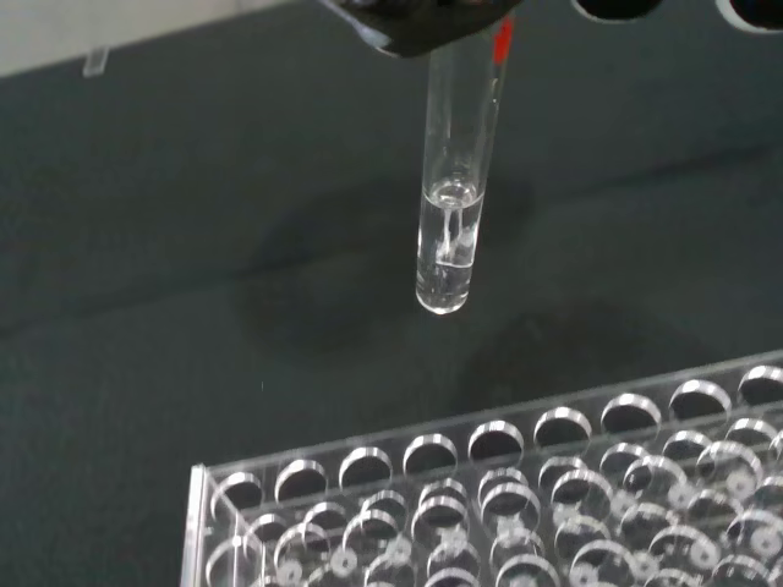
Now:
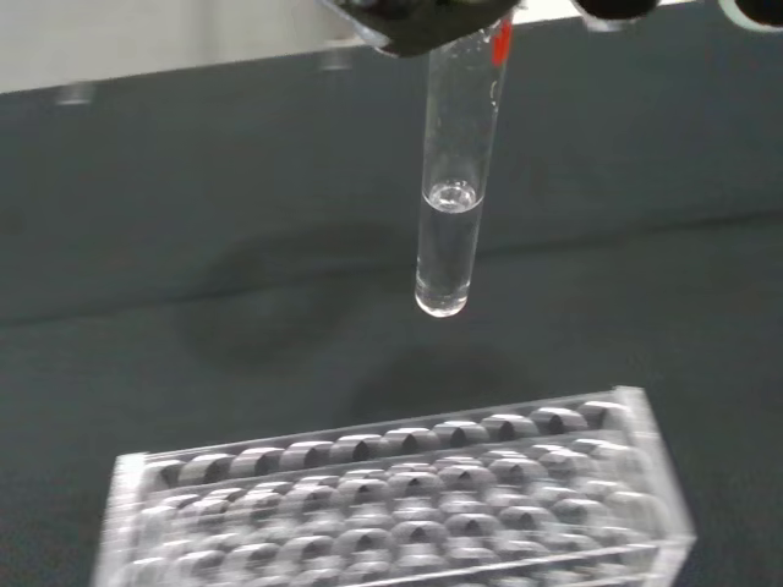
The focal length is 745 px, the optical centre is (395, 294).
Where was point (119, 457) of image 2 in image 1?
[192, 469]
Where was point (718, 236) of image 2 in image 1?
out of view
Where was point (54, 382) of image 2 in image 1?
[110, 382]
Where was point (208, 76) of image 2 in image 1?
[243, 21]
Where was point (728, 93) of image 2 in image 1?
out of view
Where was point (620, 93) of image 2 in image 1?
out of view
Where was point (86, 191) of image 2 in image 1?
[123, 163]
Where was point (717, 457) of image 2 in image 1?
out of view
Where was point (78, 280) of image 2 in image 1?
[125, 263]
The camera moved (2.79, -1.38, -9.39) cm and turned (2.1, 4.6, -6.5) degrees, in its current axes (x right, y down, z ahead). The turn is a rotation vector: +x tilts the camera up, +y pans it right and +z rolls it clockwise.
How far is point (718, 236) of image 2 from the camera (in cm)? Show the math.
Match in image 1: out of view, so can't triangulate
Depth by eye ~ 54.8 cm
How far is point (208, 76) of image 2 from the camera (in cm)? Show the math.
Match in image 1: (243, 21)
Lens distortion: small
Without the rotation = (243, 21) rotated by (-2.1, -4.6, 6.5) degrees = (213, 28)
Disparity in y = 28 - 76 = -48 px
Pixels from centre = 28 - 294 = -266 px
Depth = (focal length * move down - pixels from centre * move ahead) / disparity = (745 * (-1.38) - (-266) * (-9.39)) / (-48) = (-1028.1 - 2497.74) / (-48) = -3525.84 / (-48) = 73.5 cm
